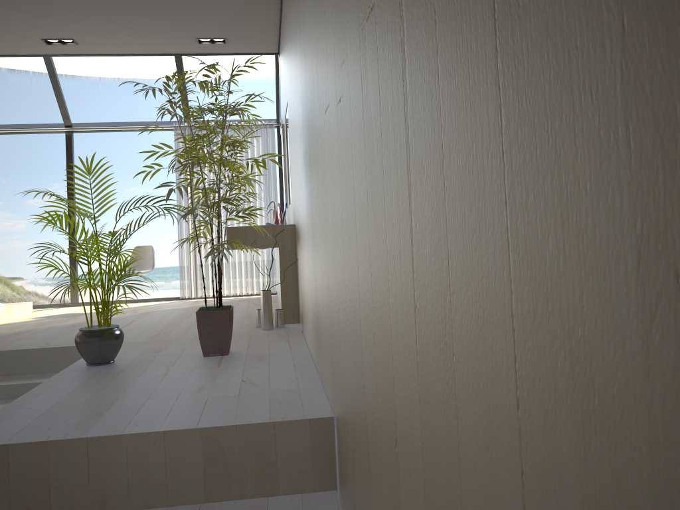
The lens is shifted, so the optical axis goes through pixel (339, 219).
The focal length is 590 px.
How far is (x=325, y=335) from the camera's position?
2424 millimetres

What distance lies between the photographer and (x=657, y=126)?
1.07 ft

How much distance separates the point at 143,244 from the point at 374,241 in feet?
54.5

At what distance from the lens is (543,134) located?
461 mm

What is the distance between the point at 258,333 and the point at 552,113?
3.89 metres

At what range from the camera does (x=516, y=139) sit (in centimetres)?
51

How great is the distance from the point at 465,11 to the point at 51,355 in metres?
4.11

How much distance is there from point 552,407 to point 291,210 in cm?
480

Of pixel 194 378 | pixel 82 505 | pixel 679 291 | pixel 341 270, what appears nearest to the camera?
pixel 679 291

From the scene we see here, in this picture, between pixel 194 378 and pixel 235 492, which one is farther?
pixel 194 378

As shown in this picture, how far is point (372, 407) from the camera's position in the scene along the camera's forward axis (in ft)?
4.32

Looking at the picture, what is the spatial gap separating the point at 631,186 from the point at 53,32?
633cm

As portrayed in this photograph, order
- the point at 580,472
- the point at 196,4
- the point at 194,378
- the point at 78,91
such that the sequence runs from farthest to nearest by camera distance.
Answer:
the point at 78,91
the point at 196,4
the point at 194,378
the point at 580,472

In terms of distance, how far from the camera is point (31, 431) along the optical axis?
212 centimetres

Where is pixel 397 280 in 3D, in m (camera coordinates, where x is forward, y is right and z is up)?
(1.01, 0.10, -0.10)

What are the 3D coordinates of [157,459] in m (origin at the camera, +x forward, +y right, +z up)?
(2.06, -0.64, -0.84)

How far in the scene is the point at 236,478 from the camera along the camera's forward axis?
2.09m

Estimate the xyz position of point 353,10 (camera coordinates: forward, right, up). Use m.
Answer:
(1.35, 0.03, 0.48)

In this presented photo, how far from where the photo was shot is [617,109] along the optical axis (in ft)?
1.19

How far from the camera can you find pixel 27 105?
15.7 metres

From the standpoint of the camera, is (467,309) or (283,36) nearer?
(467,309)

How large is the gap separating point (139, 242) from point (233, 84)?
5.35 m

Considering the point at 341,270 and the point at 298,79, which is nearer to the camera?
the point at 341,270
